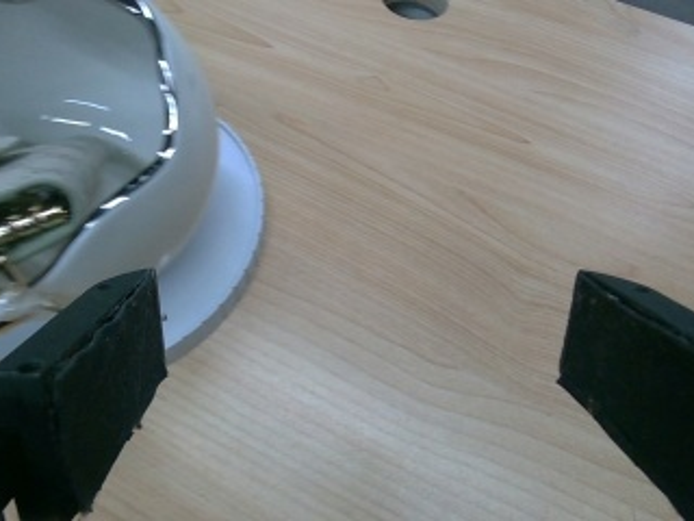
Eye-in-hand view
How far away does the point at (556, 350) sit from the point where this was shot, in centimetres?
22.7
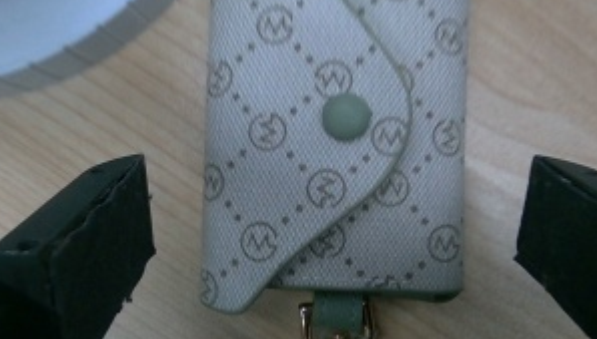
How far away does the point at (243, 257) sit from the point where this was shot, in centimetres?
9.7
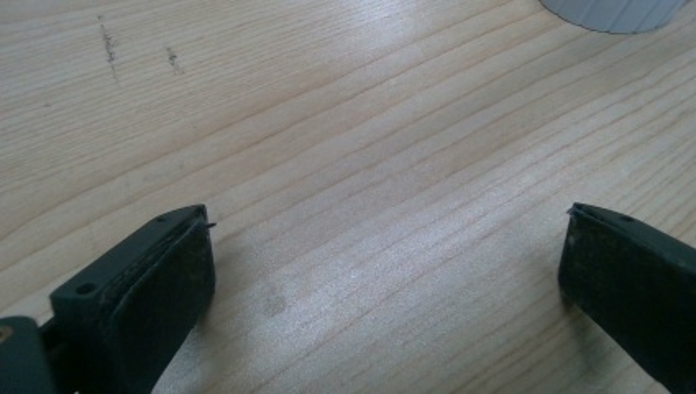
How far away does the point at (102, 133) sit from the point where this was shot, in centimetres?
11.8
